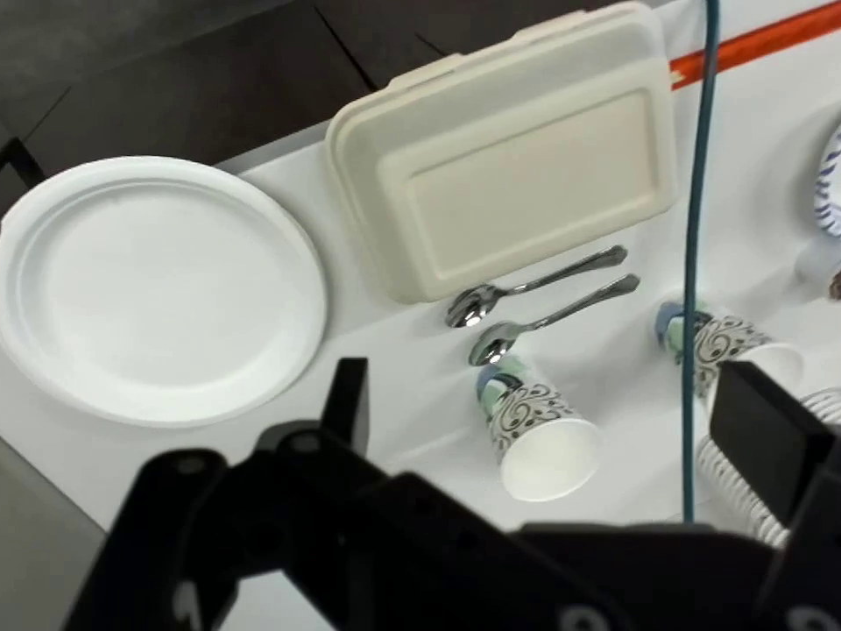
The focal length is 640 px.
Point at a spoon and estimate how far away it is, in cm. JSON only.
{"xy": [498, 338], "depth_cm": 55.1}
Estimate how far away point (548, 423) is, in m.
0.474
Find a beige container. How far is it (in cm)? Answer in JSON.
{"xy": [502, 159], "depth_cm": 38.7}
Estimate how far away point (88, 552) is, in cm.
54.2
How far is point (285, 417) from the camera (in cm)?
55.7
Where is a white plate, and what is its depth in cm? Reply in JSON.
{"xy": [155, 281], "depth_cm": 45.2}
